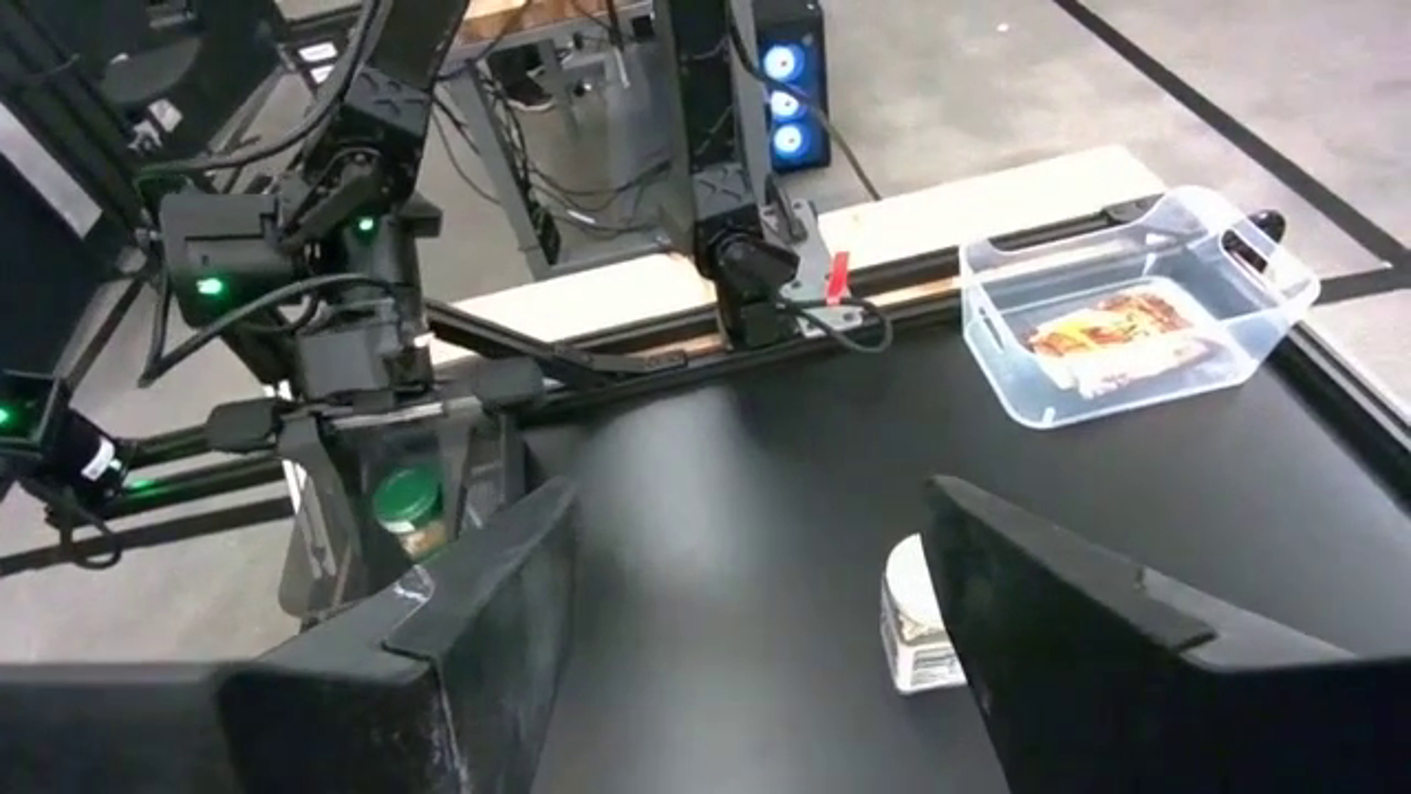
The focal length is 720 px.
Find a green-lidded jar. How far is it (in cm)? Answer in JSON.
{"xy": [408, 517], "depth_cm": 43.3}
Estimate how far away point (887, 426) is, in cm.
54.8
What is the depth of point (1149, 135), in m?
2.11
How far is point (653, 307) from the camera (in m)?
0.68
